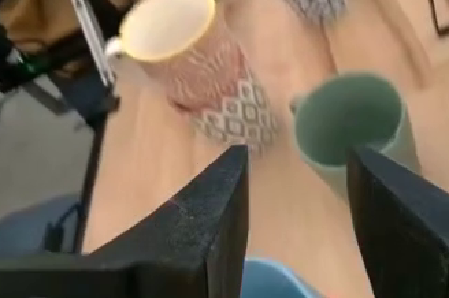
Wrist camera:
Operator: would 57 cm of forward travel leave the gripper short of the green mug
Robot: no
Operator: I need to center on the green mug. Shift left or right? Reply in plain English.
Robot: My answer: right.
